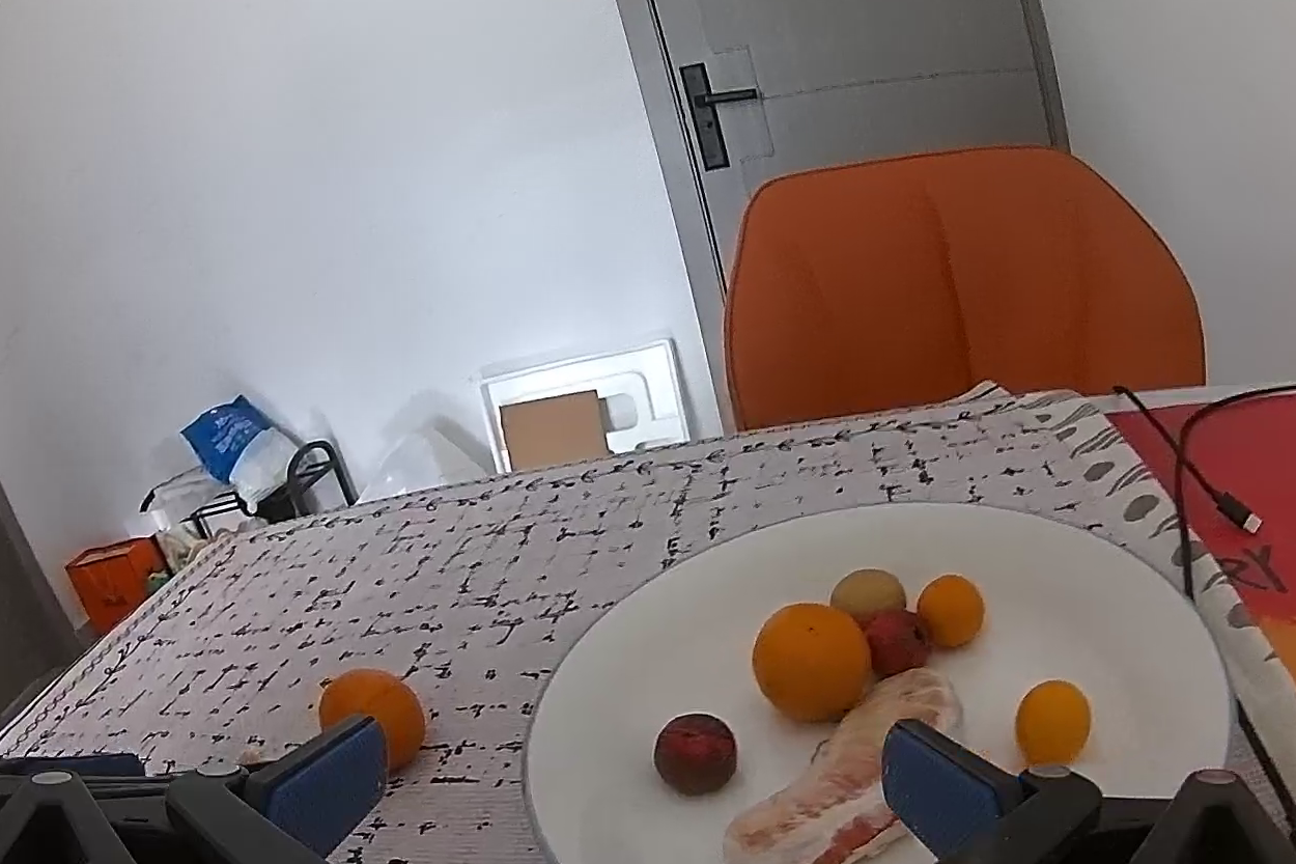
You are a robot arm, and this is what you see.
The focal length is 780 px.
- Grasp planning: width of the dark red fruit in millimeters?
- 26 millimetres
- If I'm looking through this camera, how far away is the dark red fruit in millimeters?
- 227 millimetres
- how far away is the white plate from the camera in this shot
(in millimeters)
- 223 millimetres
